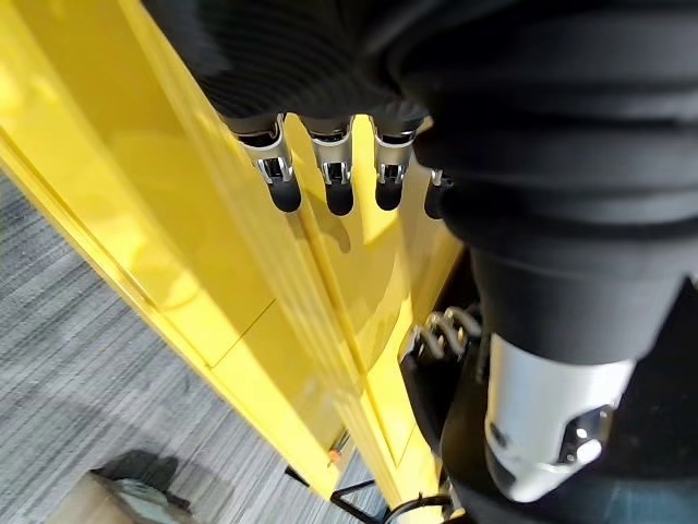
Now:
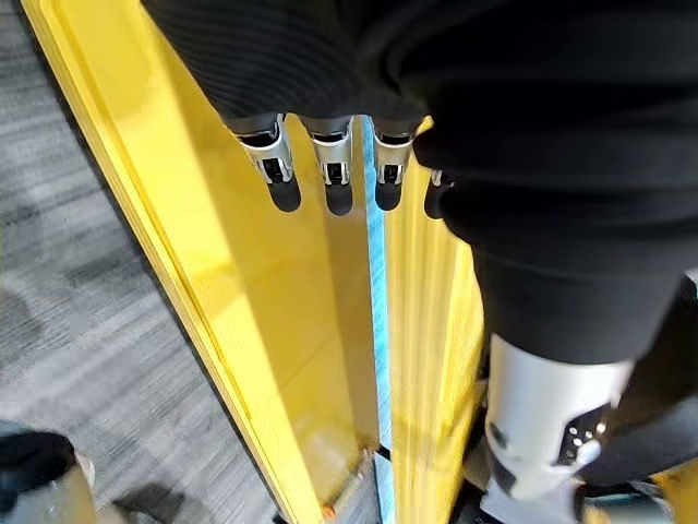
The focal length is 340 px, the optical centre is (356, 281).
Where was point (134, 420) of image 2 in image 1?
[93, 388]
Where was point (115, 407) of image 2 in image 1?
[65, 376]
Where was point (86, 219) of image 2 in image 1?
out of view
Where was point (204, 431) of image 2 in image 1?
[182, 394]
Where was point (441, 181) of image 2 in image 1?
on the gripper
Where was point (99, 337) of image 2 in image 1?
[22, 303]
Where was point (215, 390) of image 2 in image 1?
hidden
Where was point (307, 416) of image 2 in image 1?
[283, 360]
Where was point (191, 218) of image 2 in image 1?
[49, 133]
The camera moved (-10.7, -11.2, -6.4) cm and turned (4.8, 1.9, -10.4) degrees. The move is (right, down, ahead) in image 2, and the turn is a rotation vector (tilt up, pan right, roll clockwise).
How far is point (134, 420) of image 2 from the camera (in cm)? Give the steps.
In image 1: (93, 388)
Lens distortion: small
With the camera's turn undone = (93, 388) rotated by (-4.8, -1.9, 10.4) degrees = (49, 370)
Shift in x = 49 - 134 = -85 px
Pixels from centre = 49 - 356 = -307 px
Depth = (focal length * move right - pixels from centre * move ahead) / shift = (340 * (-10.7) - (-307) * (-6.4)) / (-85) = (-3638 - 1964.8) / (-85) = -5602.8 / (-85) = 65.9 cm
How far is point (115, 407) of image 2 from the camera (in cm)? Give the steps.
In image 1: (65, 376)
Lens distortion: small
With the camera's turn undone = (65, 376) rotated by (-4.8, -1.9, 10.4) degrees = (23, 352)
Shift in x = 23 - 115 = -92 px
Pixels from centre = 23 - 356 = -333 px
Depth = (focal length * move right - pixels from centre * move ahead) / shift = (340 * (-10.7) - (-333) * (-6.4)) / (-92) = (-3638 - 2131.2) / (-92) = -5769.2 / (-92) = 62.7 cm
